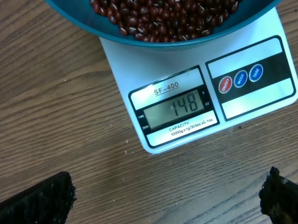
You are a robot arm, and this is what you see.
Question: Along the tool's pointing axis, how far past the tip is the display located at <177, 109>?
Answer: Around 0.094 meters

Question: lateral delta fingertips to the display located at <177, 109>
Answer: Right 0.006 meters

